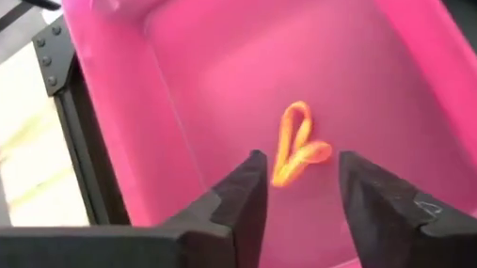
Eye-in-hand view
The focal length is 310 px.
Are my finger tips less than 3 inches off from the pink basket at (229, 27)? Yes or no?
No

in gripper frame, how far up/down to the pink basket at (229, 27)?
Up: 1.4 inches

